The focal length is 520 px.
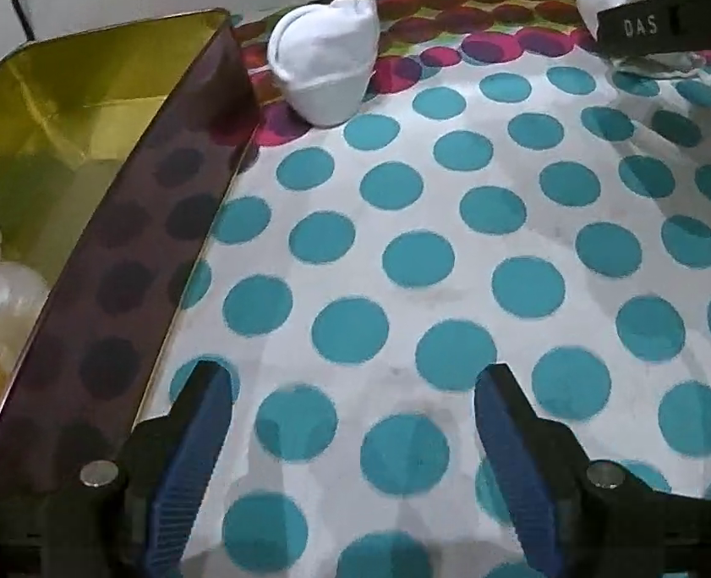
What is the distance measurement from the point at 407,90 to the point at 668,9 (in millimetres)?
131

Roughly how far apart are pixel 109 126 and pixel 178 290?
12.6 centimetres

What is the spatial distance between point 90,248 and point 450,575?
5.01 inches

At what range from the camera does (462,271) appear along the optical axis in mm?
168

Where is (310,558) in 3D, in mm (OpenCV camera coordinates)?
(-12, 72, 125)

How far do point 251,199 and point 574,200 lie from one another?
125mm

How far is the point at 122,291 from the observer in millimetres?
144

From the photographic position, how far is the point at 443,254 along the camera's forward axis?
0.569 feet

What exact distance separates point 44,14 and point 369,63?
11.02 inches

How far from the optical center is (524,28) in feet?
0.810

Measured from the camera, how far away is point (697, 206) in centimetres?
16.6

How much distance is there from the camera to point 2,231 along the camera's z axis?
0.694 feet

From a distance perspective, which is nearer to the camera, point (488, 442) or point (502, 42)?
point (488, 442)

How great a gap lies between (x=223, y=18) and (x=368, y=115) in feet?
0.252

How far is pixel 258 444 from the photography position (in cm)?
14.5

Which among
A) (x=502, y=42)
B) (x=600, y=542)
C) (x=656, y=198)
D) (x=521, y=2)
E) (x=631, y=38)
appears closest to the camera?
(x=600, y=542)

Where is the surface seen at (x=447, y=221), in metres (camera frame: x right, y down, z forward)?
(0.033, -0.024, 0.181)

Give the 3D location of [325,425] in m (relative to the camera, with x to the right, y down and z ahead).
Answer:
(-0.008, 0.039, 0.146)

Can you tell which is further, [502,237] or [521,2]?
[521,2]

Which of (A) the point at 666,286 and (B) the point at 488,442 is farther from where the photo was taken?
(A) the point at 666,286

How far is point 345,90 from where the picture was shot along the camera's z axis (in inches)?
8.18

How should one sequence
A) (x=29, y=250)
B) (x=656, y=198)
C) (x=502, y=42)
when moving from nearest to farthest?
(x=656, y=198), (x=29, y=250), (x=502, y=42)

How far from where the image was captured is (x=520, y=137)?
199mm
